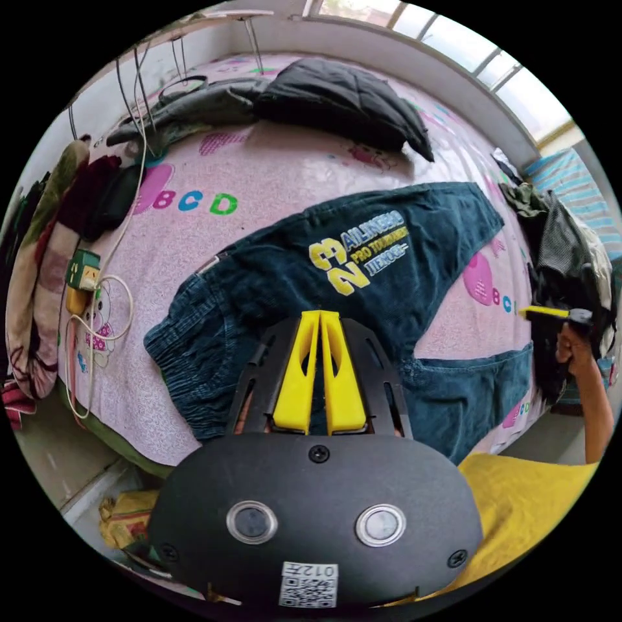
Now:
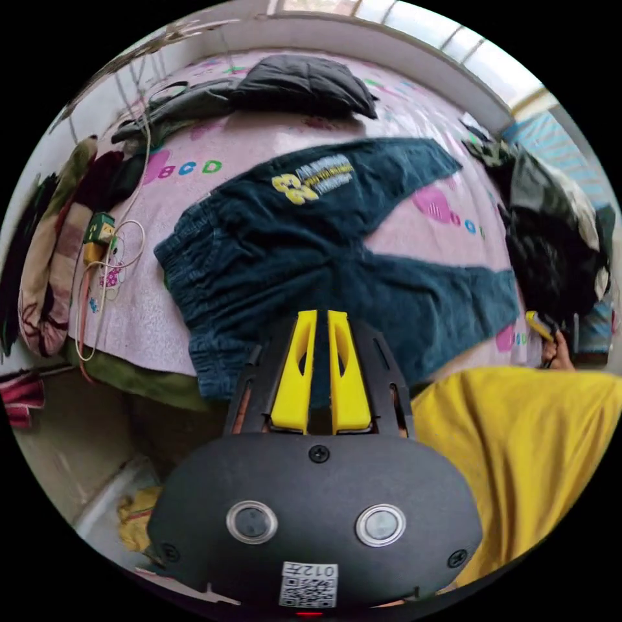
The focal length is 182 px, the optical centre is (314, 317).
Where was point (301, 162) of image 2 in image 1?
[348, 221]
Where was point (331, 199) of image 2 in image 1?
[385, 288]
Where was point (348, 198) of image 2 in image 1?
[404, 286]
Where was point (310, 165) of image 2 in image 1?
[360, 227]
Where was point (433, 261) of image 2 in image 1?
[470, 357]
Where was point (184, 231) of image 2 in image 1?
[183, 322]
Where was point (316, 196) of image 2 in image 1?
[366, 281]
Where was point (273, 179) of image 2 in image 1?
[311, 246]
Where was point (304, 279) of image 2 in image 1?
hidden
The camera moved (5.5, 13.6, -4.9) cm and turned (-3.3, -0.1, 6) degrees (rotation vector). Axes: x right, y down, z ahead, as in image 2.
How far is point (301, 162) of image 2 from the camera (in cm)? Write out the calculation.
Match in image 1: (348, 221)
Lens distortion: too large to triangulate
Depth by eye: about 26.2 cm
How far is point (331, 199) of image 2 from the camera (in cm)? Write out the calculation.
Match in image 1: (385, 288)
Lens distortion: too large to triangulate
Depth by eye: about 25.8 cm
